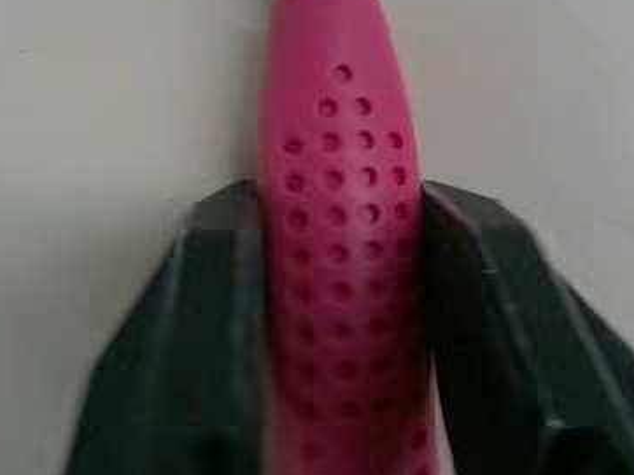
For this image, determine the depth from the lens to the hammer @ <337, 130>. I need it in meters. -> approx. 0.085m
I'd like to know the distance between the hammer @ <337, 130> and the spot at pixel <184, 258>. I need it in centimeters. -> approx. 2.7cm
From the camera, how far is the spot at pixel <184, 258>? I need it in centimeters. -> approx. 6.9cm
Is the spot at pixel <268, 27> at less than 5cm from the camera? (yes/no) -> no
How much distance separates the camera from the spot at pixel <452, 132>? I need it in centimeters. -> approx. 9.4cm
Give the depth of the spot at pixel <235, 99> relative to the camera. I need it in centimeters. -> approx. 9.4cm
